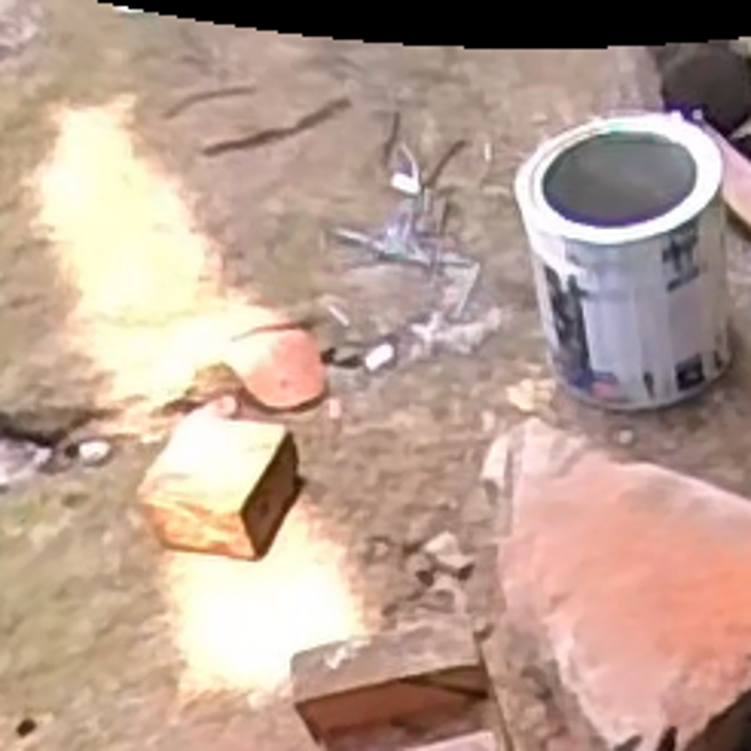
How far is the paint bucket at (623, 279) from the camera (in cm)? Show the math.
Endpoints: (626, 112), (626, 411)
True span: about 16.7 cm
Apparent span = 411 - 112 = 299 px
Focal length: about 1730 px
Depth = focal length * true span / apparent span = 1730 * 16.7 / 299 = 96.6 cm
